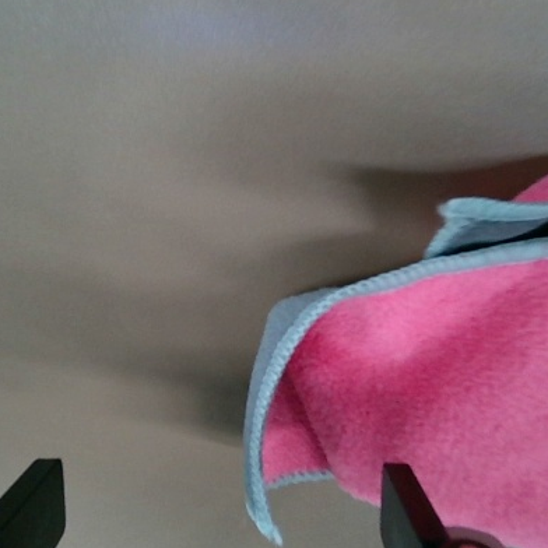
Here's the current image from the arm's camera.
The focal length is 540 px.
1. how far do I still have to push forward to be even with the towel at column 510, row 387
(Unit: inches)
0.2 inches ahead.
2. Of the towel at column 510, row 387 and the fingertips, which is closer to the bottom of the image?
The fingertips are nearer the bottom of the image than the towel at column 510, row 387.
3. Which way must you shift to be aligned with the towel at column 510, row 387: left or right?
Right, I think.
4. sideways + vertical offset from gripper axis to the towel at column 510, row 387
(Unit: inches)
Move the gripper 3.4 inches right and 1.0 inches up.
